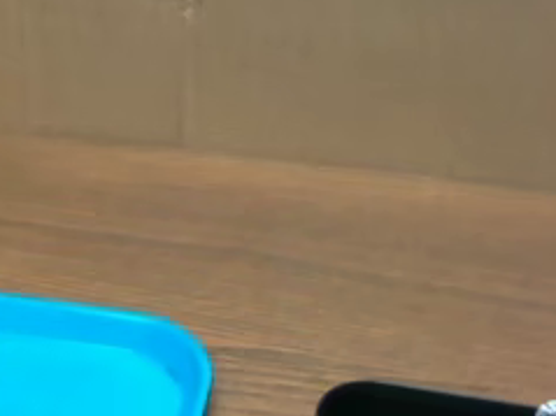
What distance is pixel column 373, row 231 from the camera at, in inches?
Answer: Around 21.7 inches
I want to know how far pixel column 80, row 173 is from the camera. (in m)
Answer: Around 0.597 meters
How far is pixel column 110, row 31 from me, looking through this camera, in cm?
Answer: Around 62.0 centimeters
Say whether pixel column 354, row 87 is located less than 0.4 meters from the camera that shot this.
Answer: No
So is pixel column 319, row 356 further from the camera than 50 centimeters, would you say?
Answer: No
